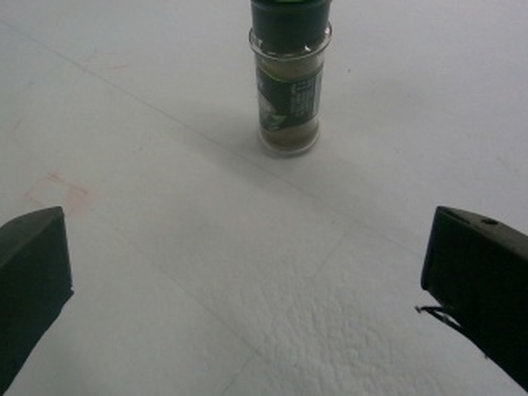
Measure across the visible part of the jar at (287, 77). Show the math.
True size ≈ 3.5 cm
Opposite edges: (256, 77), (320, 77)
Size in pixels = 320 - 256 = 64 px
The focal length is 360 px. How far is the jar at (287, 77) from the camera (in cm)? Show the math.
Depth = focal length × true size / size in pixels = 360 × 3.5 / 64 = 19.7 cm
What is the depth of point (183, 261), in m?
0.209
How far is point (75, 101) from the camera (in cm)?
31.0
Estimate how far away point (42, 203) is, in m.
0.251
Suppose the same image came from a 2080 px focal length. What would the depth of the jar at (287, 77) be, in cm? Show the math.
Depth = focal length × true size / size in pixels = 2080 × 3.5 / 64 = 113.8 cm
